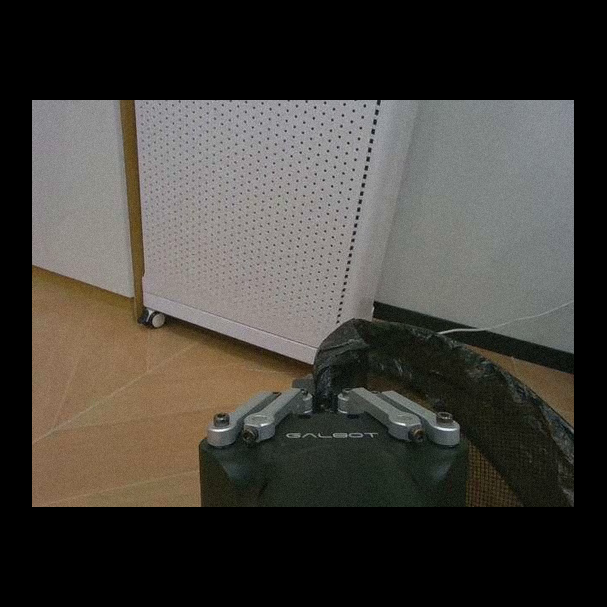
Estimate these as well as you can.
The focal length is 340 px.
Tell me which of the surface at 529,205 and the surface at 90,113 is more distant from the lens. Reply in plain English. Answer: The surface at 529,205, by depth.
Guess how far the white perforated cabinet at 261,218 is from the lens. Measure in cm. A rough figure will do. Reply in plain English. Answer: The depth is 66 cm.
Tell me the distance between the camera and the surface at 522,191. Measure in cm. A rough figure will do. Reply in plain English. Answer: I'd say 87 cm.
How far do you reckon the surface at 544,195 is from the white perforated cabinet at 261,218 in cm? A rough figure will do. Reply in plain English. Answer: ~75 cm
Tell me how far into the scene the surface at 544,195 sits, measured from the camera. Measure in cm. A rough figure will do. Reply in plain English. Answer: About 86 cm from the camera.
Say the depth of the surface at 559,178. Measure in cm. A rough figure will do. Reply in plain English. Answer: Its depth is about 84 cm.
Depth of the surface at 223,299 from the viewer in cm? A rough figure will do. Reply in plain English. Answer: It's roughly 77 cm from the lens.
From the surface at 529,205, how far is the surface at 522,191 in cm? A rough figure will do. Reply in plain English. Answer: approx 4 cm
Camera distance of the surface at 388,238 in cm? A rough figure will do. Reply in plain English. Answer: Close to 105 cm.
